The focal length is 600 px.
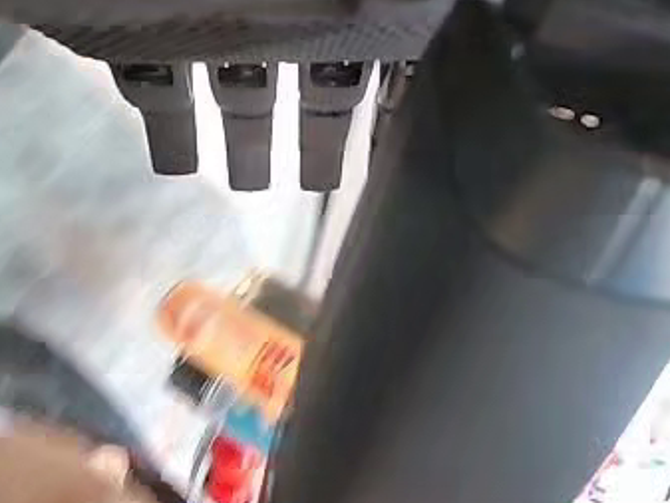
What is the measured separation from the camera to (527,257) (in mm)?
52

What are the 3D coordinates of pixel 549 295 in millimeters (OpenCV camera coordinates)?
(18, 4, 53)

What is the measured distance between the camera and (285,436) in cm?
8.4

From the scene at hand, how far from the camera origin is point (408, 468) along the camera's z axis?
0.220ft

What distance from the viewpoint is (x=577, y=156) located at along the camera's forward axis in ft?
0.160

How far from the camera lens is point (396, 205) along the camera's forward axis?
6.2cm

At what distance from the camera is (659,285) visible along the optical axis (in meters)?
0.054

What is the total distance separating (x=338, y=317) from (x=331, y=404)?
1.0cm

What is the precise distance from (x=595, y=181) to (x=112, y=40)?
0.066 meters

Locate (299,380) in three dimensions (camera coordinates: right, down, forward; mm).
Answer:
(-5, 17, 83)

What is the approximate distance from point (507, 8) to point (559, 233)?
0.022 m

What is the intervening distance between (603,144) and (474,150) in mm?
10

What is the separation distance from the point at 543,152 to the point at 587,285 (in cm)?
1.2

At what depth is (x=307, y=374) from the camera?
80 millimetres

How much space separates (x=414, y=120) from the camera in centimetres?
6.1

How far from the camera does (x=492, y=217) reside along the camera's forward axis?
0.052m

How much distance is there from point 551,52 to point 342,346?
37 mm

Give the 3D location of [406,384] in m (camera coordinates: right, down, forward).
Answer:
(0.007, 0.013, 0.062)
